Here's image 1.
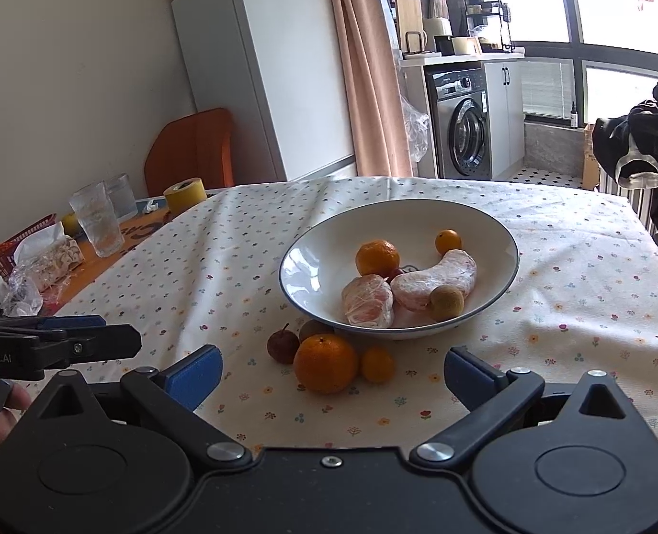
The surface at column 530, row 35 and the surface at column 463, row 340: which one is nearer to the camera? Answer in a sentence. Comparing the surface at column 530, row 35 and the surface at column 463, row 340, the smaller distance from the camera belongs to the surface at column 463, row 340.
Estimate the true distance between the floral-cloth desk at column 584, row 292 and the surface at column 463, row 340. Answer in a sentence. The segment joining the floral-cloth desk at column 584, row 292 and the surface at column 463, row 340 has a length of 12.5 cm.
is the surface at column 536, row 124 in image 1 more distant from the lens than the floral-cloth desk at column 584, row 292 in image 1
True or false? true
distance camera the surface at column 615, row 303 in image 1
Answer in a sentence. From the lens, the surface at column 615, row 303 in image 1 is about 22.7 cm away.
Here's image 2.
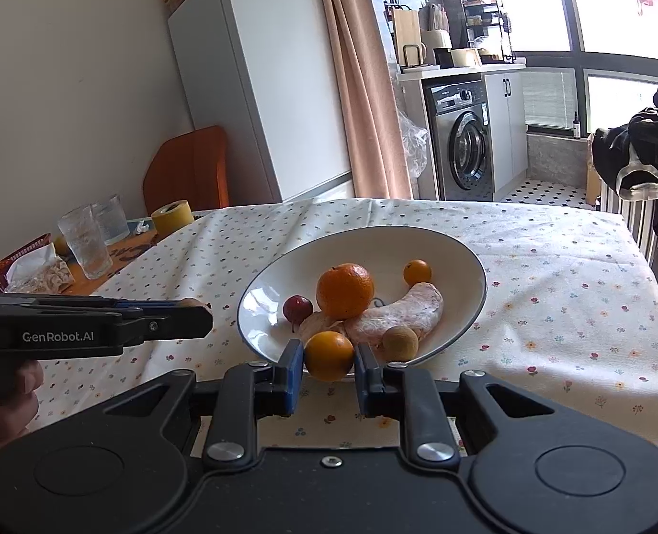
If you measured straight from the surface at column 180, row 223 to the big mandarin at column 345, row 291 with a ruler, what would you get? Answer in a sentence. In the real scene, the surface at column 180, row 223 and the big mandarin at column 345, row 291 are separated by 48.4 cm, point to point.
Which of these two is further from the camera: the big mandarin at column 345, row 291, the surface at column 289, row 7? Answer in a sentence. Seen from the camera, of the big mandarin at column 345, row 291 and the surface at column 289, row 7 the further one is the surface at column 289, row 7.
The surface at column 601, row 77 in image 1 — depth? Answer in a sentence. Seen from the camera, the surface at column 601, row 77 in image 1 lies at a depth of 170.0 cm.
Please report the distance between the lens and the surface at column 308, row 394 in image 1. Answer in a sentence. Seen from the camera, the surface at column 308, row 394 in image 1 lies at a depth of 23.4 cm.
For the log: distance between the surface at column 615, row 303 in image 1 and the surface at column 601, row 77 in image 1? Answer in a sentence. A string stretched from the surface at column 615, row 303 in image 1 to the surface at column 601, row 77 in image 1 would measure 262.8 cm.
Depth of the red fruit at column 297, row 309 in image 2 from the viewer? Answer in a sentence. From where the picture was taken, the red fruit at column 297, row 309 in image 2 is about 30.3 cm away.
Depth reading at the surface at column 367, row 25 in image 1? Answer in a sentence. Seen from the camera, the surface at column 367, row 25 in image 1 lies at a depth of 108.1 cm.
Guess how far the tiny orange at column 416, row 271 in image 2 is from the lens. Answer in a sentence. The camera sees the tiny orange at column 416, row 271 in image 2 at a depth of 31.0 cm.
